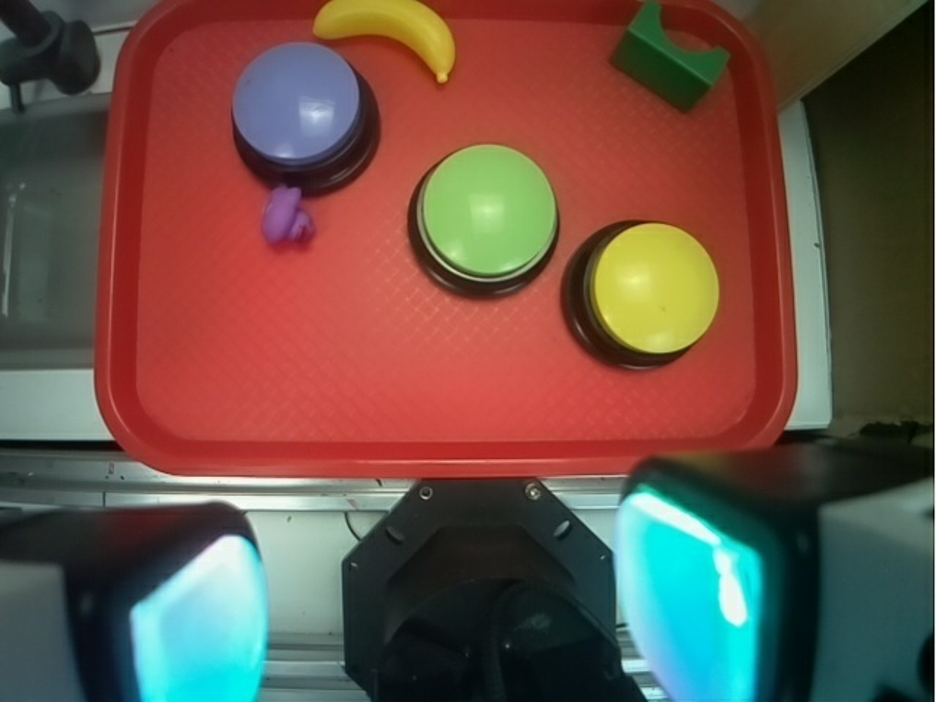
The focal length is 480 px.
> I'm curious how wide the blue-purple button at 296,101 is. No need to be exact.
0.08 m
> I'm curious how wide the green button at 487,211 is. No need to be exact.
0.07 m
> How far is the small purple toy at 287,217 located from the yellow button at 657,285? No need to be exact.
0.20 m
